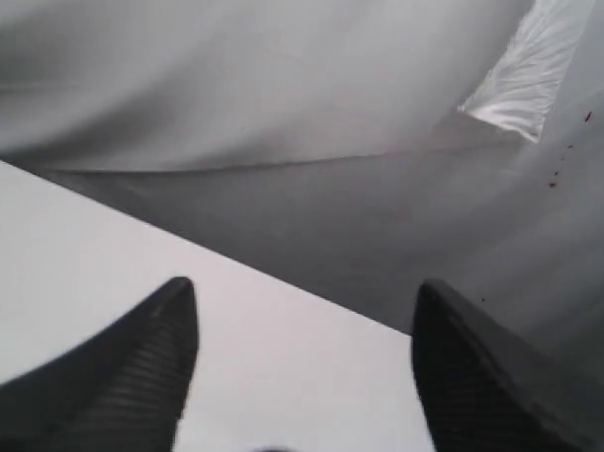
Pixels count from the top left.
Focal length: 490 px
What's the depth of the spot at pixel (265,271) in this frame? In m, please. Approximately 1.008 m.
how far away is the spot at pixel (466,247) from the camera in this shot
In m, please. Approximately 0.809 m.
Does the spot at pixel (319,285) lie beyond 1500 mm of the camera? No.
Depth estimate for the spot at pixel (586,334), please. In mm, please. Approximately 800 mm.
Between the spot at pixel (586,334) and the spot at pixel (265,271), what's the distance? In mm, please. Approximately 576 mm.
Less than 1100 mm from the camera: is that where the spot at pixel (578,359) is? Yes.
